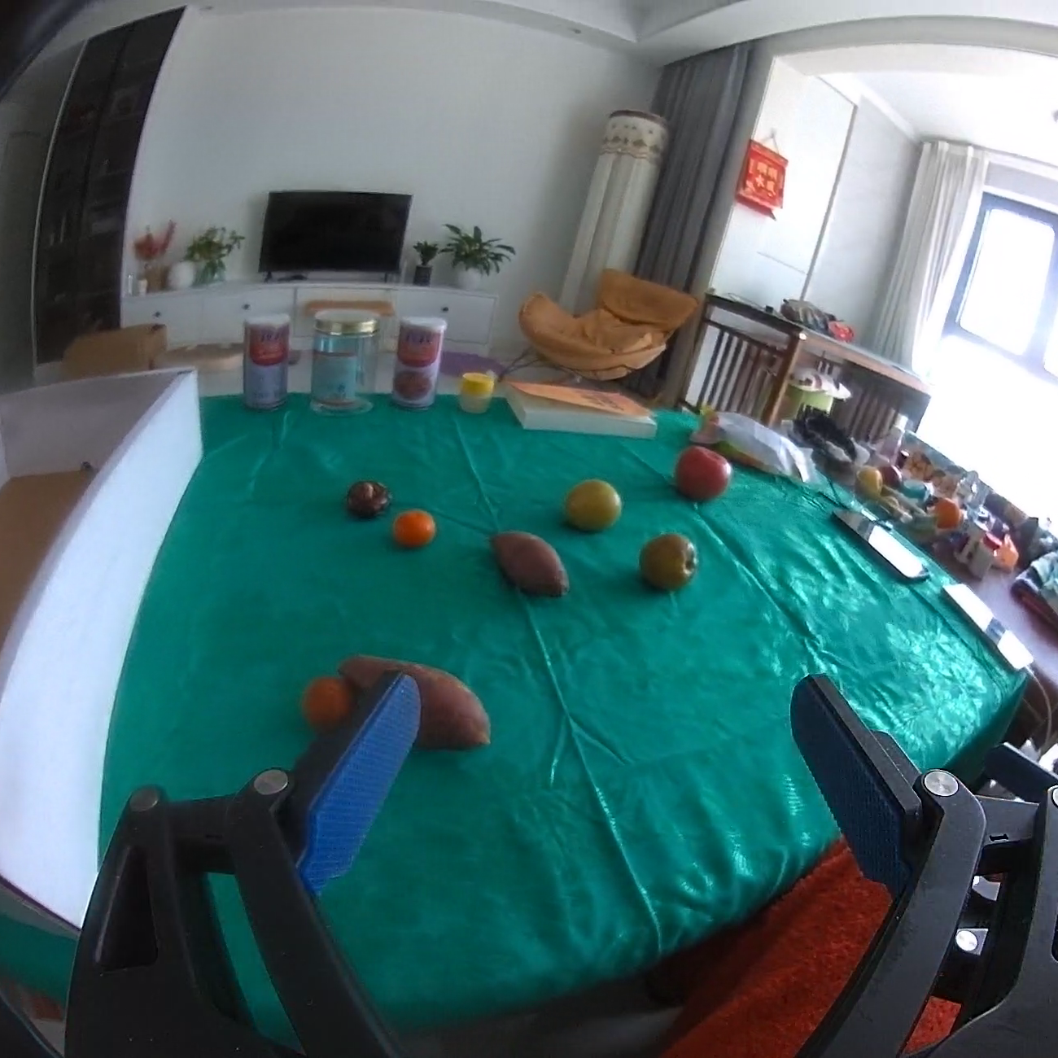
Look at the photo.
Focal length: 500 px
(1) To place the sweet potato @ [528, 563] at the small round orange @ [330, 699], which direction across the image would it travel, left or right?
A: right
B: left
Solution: B
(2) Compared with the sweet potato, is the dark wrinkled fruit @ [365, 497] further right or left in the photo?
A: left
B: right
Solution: A
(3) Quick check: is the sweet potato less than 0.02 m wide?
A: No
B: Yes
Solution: A
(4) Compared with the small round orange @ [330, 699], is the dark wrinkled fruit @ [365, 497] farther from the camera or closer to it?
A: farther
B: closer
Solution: A
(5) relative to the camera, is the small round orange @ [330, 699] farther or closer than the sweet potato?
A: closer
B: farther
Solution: A
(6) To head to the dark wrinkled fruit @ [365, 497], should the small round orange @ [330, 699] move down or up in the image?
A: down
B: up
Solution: B
